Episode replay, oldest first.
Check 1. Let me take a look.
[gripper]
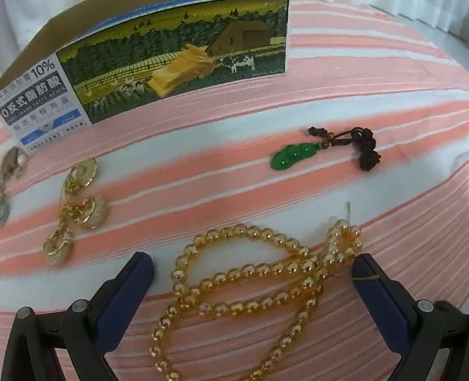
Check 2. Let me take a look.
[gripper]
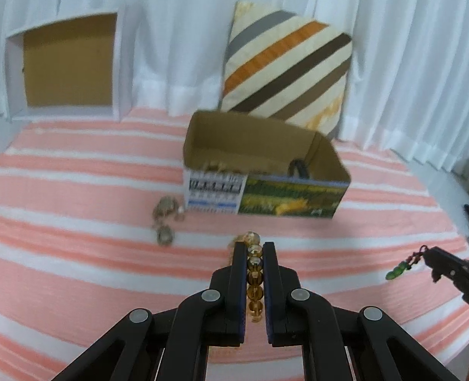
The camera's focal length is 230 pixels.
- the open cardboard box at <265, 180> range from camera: 34.3cm
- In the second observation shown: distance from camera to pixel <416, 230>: 43.2cm
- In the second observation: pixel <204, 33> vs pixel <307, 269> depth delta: 20.2cm
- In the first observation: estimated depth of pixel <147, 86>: 16.8cm
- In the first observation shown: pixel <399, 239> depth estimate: 10.9cm
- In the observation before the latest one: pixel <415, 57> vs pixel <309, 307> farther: pixel <415, 57>
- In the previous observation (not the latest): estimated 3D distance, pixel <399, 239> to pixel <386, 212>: 1.8cm
